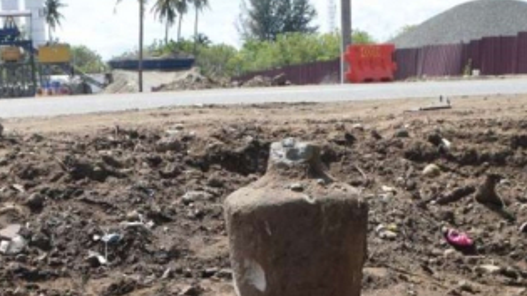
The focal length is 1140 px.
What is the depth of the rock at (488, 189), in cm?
760.9
